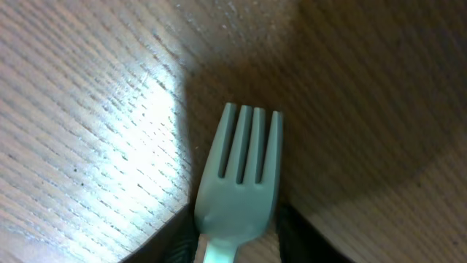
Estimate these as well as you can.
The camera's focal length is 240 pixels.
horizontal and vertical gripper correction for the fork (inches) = right by 0.1, up by 0.8
